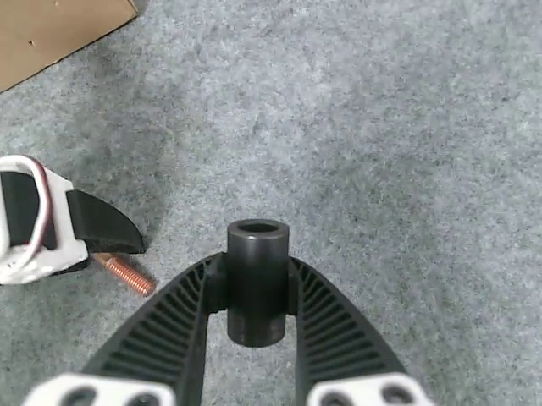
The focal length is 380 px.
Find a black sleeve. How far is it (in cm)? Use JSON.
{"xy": [258, 283], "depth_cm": 11.7}
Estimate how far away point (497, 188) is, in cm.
21.5
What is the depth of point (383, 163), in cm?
22.5
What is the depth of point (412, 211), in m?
0.22
